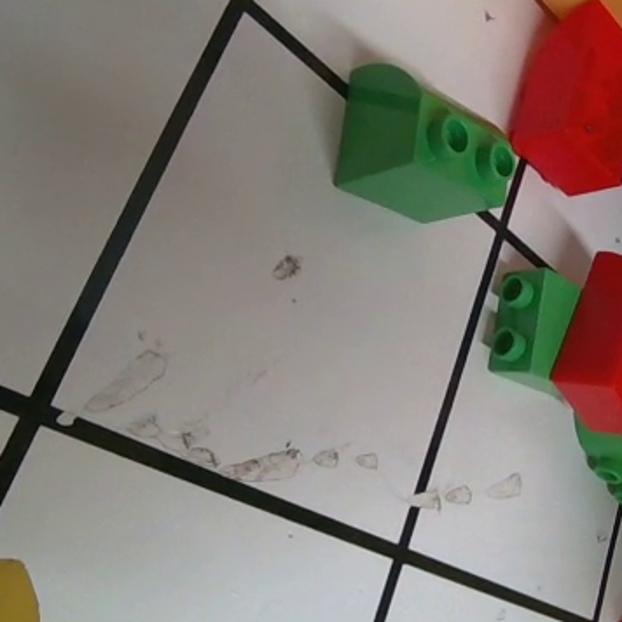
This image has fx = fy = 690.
The horizontal direction the red wedge located at (614, 341) must move in the image to reach the lone green brick located at (421, 145) is left.
The vertical direction in the picture that takes the lone green brick located at (421, 145) to the red wedge located at (614, 341) is down.
